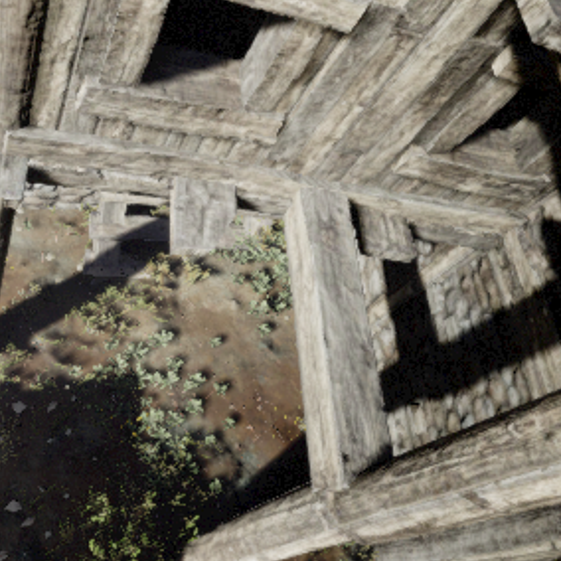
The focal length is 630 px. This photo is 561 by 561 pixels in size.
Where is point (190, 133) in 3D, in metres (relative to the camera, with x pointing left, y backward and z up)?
(0.62, -4.33, 1.05)

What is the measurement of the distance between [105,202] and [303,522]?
5271 mm

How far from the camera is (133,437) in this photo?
7651 millimetres

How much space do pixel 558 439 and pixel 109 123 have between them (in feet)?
10.9

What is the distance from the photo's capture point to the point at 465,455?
3.20 metres

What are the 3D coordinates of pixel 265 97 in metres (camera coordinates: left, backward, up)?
(0.09, -4.08, 1.23)

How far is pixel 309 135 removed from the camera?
4.52m

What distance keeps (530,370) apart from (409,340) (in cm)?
191

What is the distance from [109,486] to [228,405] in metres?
1.63

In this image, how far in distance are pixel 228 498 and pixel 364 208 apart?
4018mm

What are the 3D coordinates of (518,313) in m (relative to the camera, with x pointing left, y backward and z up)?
(-2.18, -5.82, -0.27)

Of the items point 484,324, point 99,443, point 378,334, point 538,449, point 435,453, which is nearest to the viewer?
point 538,449

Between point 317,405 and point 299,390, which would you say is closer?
point 317,405

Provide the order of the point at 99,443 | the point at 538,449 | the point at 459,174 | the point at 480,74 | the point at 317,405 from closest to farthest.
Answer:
the point at 538,449, the point at 480,74, the point at 317,405, the point at 459,174, the point at 99,443

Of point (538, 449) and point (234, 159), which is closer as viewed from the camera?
point (538, 449)

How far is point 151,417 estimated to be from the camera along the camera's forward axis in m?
7.79

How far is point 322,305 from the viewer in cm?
464

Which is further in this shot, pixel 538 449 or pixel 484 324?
pixel 484 324

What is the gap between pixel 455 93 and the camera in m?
4.22

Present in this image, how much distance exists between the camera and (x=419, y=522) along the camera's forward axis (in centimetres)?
367

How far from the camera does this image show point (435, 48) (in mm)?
3704

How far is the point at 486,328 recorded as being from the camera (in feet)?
20.4

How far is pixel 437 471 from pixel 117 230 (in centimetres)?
611
